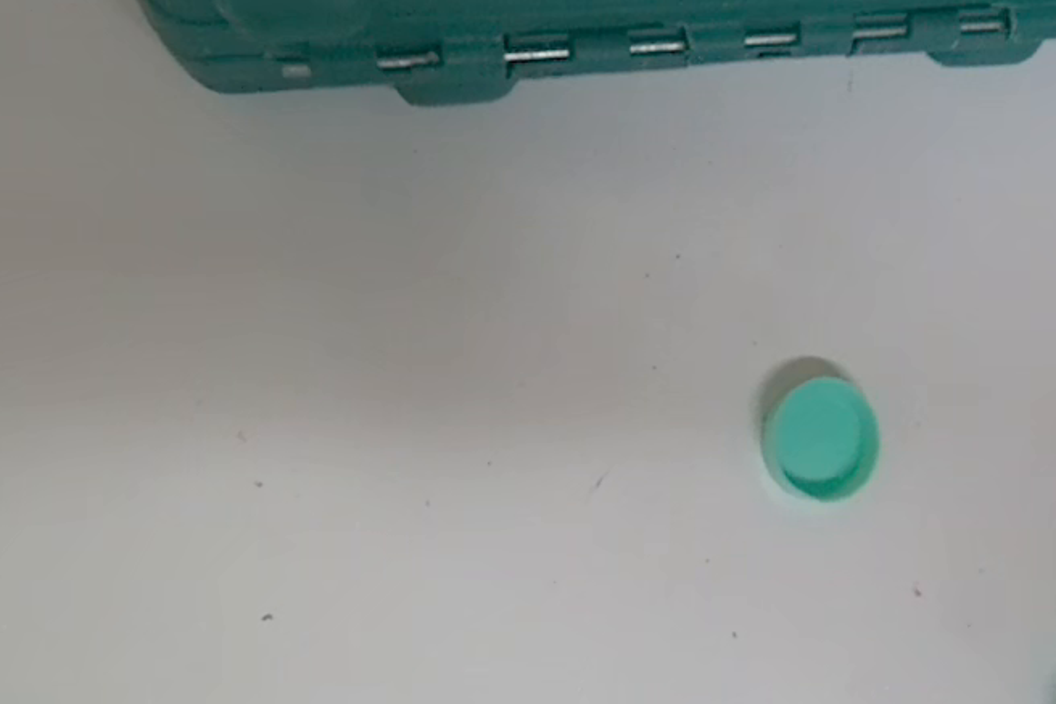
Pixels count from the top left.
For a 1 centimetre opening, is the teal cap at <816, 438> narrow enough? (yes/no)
No
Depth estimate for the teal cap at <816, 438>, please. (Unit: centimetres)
25.0 centimetres
